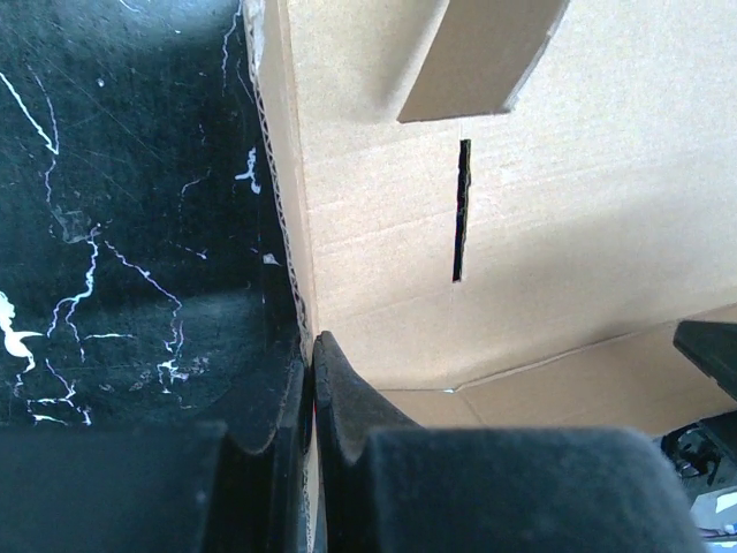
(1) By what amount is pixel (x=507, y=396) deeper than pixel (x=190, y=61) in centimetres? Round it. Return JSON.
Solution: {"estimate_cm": 9}
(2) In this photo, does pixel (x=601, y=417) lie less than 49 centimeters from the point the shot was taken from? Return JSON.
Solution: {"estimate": true}
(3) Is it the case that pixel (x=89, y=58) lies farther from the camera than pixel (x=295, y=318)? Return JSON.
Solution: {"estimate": false}
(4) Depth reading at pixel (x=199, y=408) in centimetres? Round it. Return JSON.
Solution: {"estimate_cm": 21}
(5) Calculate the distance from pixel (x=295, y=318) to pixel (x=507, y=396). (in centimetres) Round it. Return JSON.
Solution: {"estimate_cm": 11}
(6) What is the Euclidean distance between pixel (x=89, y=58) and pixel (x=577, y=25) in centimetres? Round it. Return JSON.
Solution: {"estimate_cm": 17}
